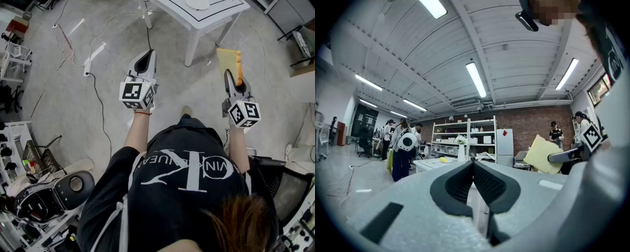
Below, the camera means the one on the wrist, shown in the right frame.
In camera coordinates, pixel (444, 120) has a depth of 4.5 metres.
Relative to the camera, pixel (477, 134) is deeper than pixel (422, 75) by 1.1 metres.
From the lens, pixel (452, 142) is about 3.0 metres away.
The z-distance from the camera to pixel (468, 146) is 2.7 metres.
